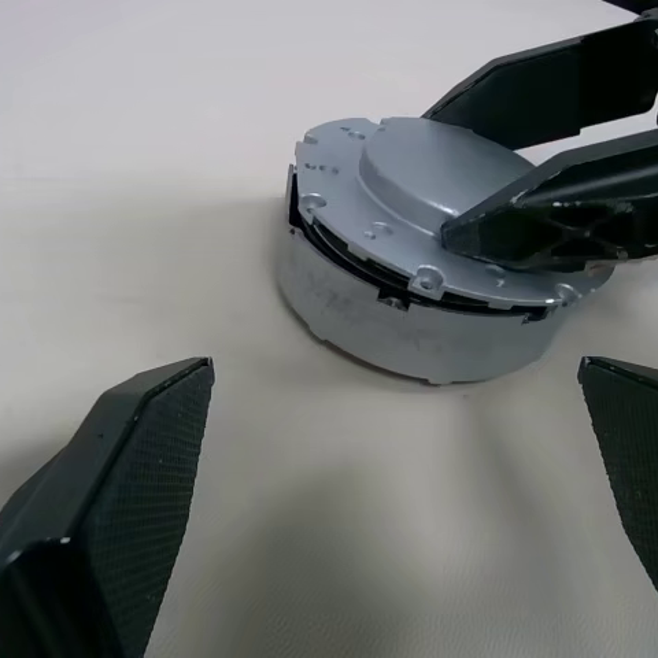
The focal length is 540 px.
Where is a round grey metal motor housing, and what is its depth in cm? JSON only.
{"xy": [437, 315], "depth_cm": 13.0}
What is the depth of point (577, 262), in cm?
11.8
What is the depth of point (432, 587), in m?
0.110
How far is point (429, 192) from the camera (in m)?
0.133
